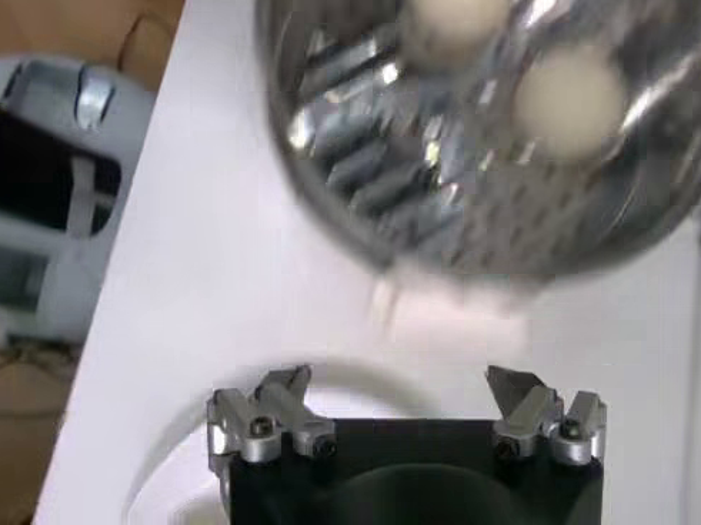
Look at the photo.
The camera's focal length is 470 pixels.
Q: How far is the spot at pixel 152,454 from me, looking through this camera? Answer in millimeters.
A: Around 421 mm.
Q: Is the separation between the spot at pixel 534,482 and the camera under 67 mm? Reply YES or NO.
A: NO.
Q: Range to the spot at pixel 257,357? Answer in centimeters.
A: Around 44.1 cm.
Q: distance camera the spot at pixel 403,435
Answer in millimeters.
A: Around 155 mm.
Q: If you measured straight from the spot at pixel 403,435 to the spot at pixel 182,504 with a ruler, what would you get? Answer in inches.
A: Around 13.0 in.
